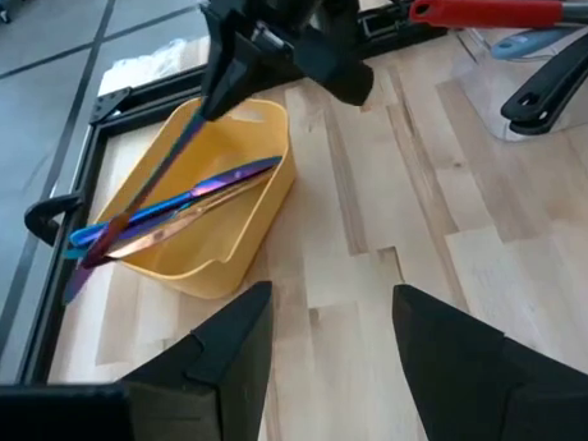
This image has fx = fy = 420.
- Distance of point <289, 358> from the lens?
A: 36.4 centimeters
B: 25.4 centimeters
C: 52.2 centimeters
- A: 36.4 centimeters
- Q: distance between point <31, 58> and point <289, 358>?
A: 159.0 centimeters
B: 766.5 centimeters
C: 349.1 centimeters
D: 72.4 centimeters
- C: 349.1 centimeters
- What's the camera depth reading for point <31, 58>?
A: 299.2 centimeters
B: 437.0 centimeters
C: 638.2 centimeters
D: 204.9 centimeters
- A: 299.2 centimeters
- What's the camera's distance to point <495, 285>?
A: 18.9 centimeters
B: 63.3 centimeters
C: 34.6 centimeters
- C: 34.6 centimeters
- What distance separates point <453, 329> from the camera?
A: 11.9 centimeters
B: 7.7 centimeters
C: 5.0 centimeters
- B: 7.7 centimeters
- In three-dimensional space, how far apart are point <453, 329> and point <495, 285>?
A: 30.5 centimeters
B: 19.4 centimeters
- A: 30.5 centimeters
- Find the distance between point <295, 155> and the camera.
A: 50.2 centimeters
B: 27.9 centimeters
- A: 50.2 centimeters
